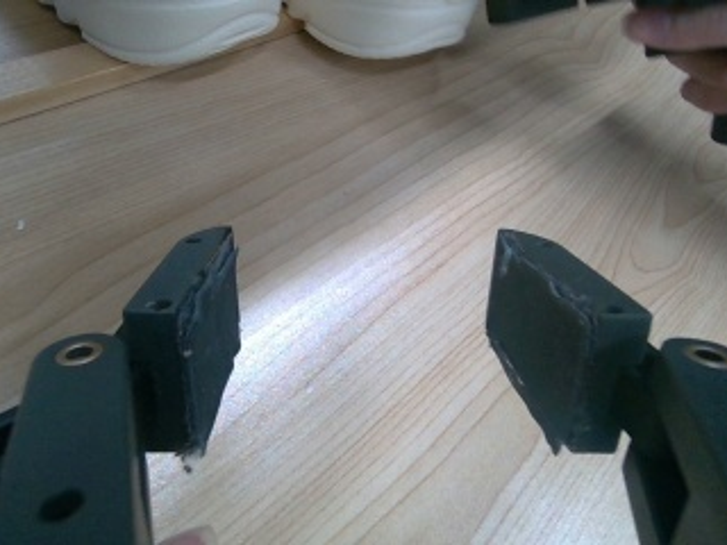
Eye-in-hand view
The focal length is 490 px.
What's the range from the camera to the surface at (21, 357)?
0.135 m, roughly.
I need the actual distance from the surface at (337, 337) to the surface at (407, 178), not the on-screen one.
Around 0.087 m, point to point.
How far does the surface at (653, 357) lie from the point of view of this shot?
Its depth is about 0.077 m.
